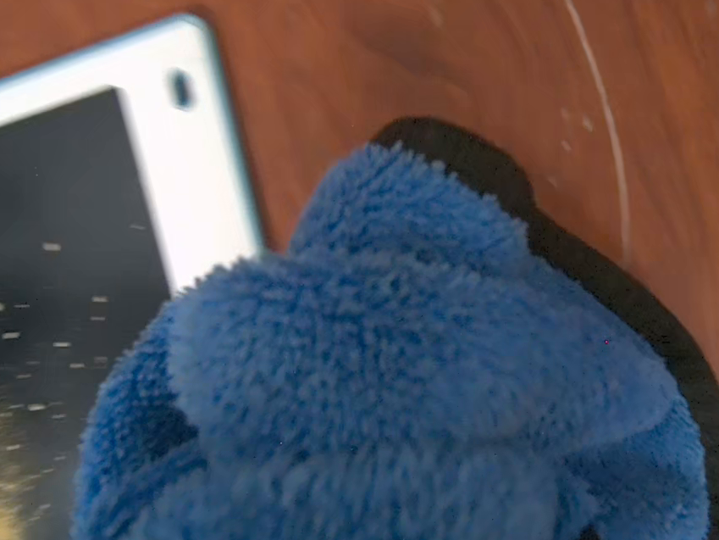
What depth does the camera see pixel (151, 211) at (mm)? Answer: 169 millimeters, roughly.
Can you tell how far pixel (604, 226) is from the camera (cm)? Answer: Close to 14.6 centimeters.
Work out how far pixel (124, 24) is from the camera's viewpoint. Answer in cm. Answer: Its depth is about 16.7 centimeters.
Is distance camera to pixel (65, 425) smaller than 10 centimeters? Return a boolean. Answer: False
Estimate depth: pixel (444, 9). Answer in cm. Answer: Close to 14.8 centimeters.
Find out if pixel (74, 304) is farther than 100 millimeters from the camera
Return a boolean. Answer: True
